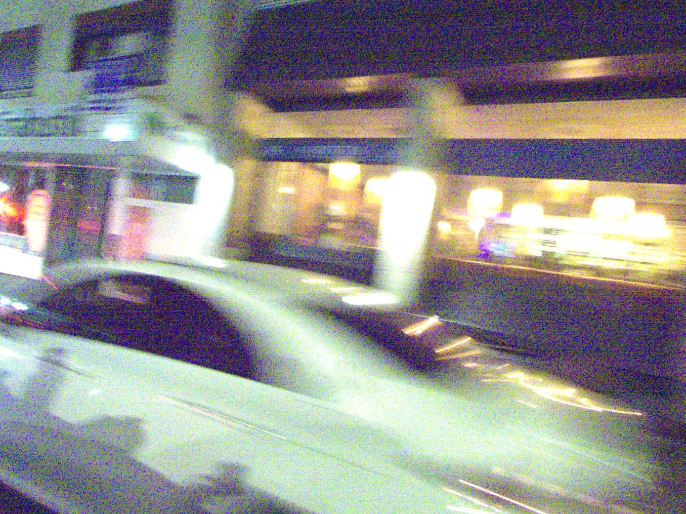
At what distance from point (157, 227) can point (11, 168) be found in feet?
25.3

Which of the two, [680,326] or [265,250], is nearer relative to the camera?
[680,326]

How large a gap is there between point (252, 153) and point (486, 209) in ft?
18.2

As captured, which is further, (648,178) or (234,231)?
(234,231)

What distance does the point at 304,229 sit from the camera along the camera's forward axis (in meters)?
11.8

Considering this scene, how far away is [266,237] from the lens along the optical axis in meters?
9.93

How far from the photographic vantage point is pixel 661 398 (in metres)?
5.74

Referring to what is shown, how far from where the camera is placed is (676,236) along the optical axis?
1344 cm

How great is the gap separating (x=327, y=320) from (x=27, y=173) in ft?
53.1

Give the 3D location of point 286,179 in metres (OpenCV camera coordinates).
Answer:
(-1.27, -1.64, 10.72)

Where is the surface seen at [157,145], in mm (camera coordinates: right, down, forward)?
(-3233, -1867, 8288)

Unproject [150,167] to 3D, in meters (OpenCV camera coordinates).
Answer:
(-3.71, -1.66, 9.18)

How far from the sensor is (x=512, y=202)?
585 inches

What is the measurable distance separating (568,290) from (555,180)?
1.51 meters

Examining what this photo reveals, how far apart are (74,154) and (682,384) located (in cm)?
1016

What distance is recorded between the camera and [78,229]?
12.8 m

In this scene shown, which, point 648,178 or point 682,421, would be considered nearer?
point 682,421

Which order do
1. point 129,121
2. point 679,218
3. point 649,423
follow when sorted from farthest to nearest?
point 679,218
point 649,423
point 129,121

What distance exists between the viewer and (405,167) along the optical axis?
24.2 feet

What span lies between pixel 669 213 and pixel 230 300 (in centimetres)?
1392

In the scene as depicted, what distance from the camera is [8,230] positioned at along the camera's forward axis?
13.5m

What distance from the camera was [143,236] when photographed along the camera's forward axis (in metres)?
10.3

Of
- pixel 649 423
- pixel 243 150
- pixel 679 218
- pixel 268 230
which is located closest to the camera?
pixel 649 423
